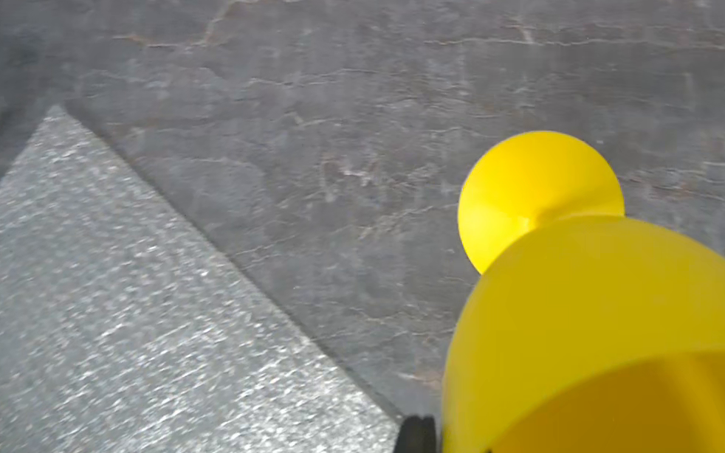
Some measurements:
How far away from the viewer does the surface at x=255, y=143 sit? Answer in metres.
Around 0.355 m
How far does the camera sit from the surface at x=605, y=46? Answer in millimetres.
Around 283 mm
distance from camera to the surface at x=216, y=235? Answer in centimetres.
Around 35.9 cm
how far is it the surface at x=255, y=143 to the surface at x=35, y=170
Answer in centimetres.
Around 17.6 cm
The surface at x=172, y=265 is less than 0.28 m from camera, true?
No
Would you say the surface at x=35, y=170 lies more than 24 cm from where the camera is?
Yes
